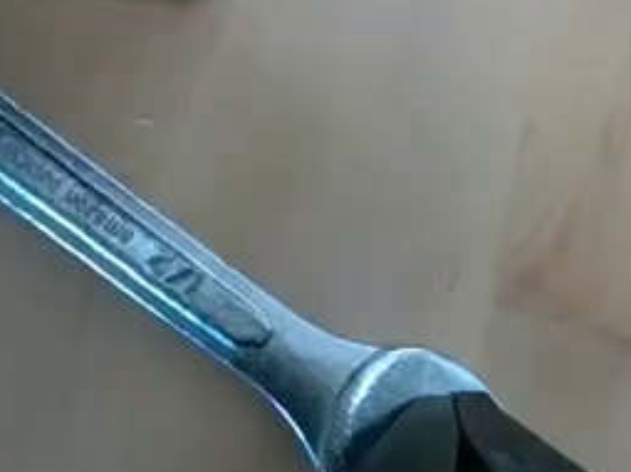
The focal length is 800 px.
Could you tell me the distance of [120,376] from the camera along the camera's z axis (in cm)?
9.6

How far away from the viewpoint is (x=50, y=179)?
9.4cm

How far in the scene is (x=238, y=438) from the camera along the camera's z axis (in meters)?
0.096

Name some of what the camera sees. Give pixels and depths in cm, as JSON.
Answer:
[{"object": "silver wrench", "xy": [50, 184], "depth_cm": 9.4}]

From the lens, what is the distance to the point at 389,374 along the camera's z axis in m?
0.090

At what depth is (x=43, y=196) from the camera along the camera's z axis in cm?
9.5

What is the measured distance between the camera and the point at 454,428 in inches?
3.50

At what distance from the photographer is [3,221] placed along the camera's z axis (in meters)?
0.097
